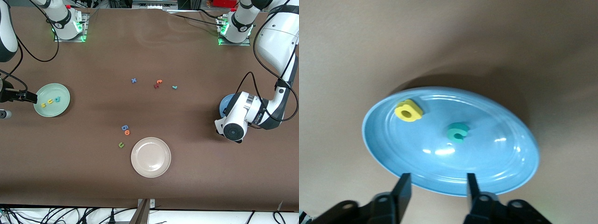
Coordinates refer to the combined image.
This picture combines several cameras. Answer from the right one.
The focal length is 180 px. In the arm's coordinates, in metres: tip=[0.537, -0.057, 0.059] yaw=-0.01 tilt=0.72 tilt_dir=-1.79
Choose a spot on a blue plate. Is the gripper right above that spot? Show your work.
Blue plate: pixel (504, 163)
Going straight down, the gripper lands at: (449, 134)
Offset right in the picture: about 0.069 m
Offset up in the picture: about -0.044 m
Picture right, in the arm's axes = (cos(yaw), sin(yaw)) = (cos(-0.01), sin(-0.01)) = (1.000, -0.010)
Picture up, in the arm's axes = (-sin(yaw), cos(yaw)) = (0.010, 1.000)
Move = offset right * picture right + offset up * picture up = 0.069 * (1.000, -0.010) + (-0.044) * (0.010, 1.000) = (0.069, -0.045) m
Goal = tip + move = (0.537, -0.057) + (0.069, -0.045) = (0.606, -0.102) m
Length of the move = sqrt(0.069^2 + (-0.045)^2) = 0.082 m
Lined up (within 0.02 m)? 0.082 >= 0.02, so no
